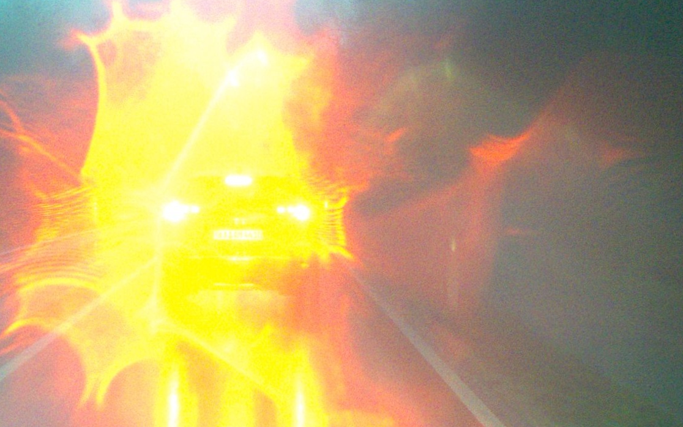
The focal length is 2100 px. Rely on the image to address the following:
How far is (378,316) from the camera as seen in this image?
21.3 m

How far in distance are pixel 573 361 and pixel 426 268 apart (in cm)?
654

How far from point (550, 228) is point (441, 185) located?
4.41ft

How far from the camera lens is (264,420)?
21.2 metres

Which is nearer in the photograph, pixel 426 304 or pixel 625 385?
pixel 625 385

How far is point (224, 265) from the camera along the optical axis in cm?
2123

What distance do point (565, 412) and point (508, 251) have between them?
34.5 feet

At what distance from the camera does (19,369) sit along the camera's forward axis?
51.1ft

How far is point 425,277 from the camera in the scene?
24.2 metres

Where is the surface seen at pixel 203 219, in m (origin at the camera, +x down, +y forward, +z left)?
(0.07, 21.23, 1.40)

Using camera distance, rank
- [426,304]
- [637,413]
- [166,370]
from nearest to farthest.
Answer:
[637,413] < [166,370] < [426,304]

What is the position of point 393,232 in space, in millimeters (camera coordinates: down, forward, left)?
(191, 21282, -525)

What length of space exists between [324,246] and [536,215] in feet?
12.3

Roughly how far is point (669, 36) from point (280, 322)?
24.4 meters

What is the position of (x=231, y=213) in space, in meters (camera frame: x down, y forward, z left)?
(0.00, 21.17, 1.11)

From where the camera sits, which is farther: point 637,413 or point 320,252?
point 320,252

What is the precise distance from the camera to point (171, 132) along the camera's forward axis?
2132 centimetres

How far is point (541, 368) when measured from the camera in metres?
16.3

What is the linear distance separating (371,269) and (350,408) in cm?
141

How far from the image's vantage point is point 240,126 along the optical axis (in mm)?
21294

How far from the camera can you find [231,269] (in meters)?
21.2

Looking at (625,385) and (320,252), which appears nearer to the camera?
(625,385)

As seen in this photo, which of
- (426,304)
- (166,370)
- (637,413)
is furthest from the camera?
(426,304)
